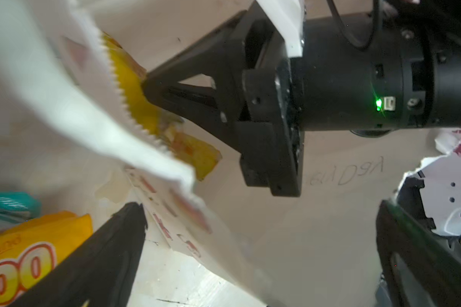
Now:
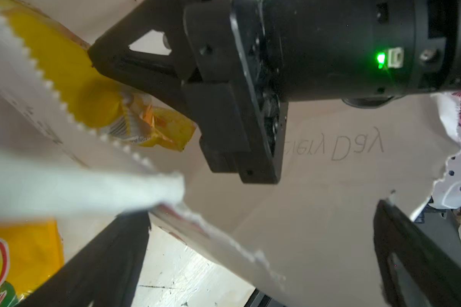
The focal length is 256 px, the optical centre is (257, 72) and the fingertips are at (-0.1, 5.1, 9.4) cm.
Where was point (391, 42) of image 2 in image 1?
[386, 92]
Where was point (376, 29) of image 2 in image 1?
[374, 82]
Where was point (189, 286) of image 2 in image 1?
[201, 303]
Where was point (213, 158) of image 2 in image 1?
[249, 174]
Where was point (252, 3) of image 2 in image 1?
[283, 60]
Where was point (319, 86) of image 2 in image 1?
[331, 121]
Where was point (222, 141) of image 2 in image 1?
[258, 162]
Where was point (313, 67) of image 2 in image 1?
[327, 107]
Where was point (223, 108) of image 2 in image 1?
[263, 139]
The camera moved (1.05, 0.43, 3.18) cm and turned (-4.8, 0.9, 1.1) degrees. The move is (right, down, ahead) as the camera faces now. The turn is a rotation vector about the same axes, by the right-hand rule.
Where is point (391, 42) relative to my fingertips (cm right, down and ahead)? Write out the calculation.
Same point in image 1: (386, 92)
Lens distortion: small, but non-square pixels can throw off triangulation
Estimated depth ≈ 8.2 cm
Right of the camera = (x - centre x) · depth / focal length = (391 - 257) · 8.2 / 256 = 4.3 cm
Down from the camera = (y - centre y) · depth / focal length = (42 - 72) · 8.2 / 256 = -1.0 cm
Offset = (right, down, depth) - fingertips = (4.3, -1.0, 8.2) - (-0.1, 5.1, 9.4) = (4.4, -6.1, -1.2) cm
Between the fingers? no
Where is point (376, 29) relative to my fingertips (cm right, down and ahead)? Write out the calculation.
Same point in image 1: (374, 82)
Lens distortion: small, but non-square pixels can throw off triangulation
Estimated depth ≈ 8.2 cm
Right of the camera = (x - centre x) · depth / focal length = (376 - 257) · 8.2 / 256 = 3.8 cm
Down from the camera = (y - centre y) · depth / focal length = (29 - 72) · 8.2 / 256 = -1.4 cm
Offset = (right, down, depth) - fingertips = (3.8, -1.4, 8.2) - (-0.1, 5.1, 9.4) = (3.9, -6.5, -1.2) cm
Between the fingers? no
